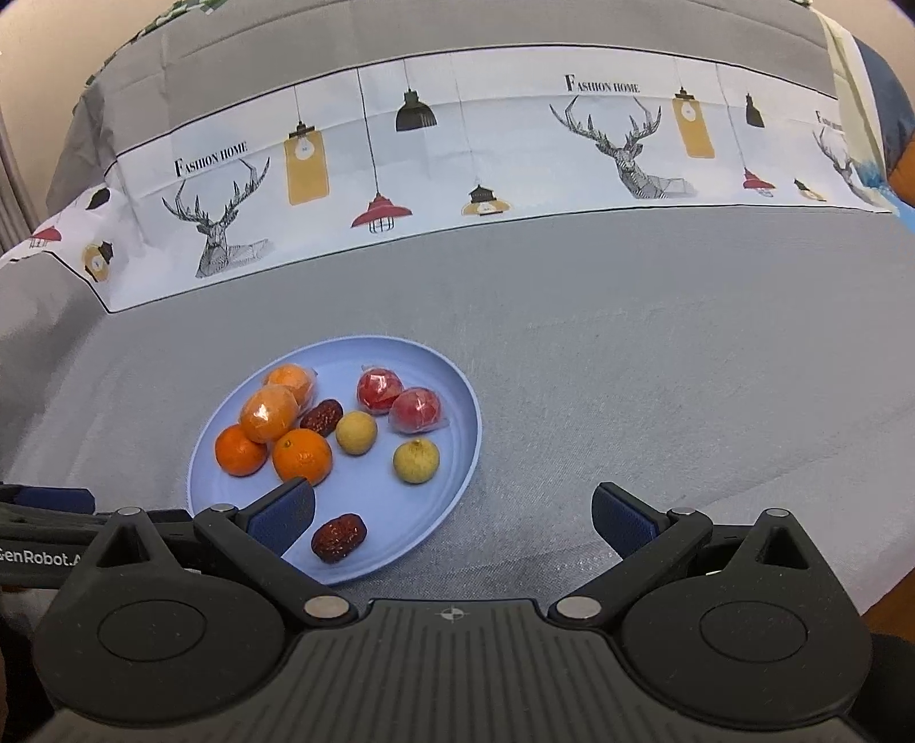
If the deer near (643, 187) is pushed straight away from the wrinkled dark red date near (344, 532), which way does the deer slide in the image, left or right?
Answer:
right
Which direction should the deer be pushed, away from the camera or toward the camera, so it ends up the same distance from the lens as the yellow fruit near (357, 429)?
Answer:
toward the camera
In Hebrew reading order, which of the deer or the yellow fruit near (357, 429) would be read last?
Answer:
the yellow fruit
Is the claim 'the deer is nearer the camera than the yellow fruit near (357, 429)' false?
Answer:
yes
